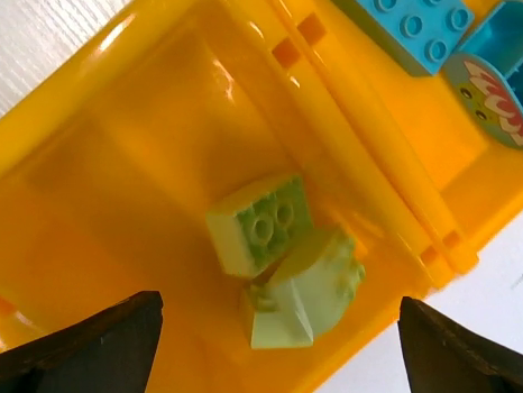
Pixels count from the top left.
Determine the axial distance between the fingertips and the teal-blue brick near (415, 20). Approximately 11.5cm
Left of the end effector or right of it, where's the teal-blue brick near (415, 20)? Right
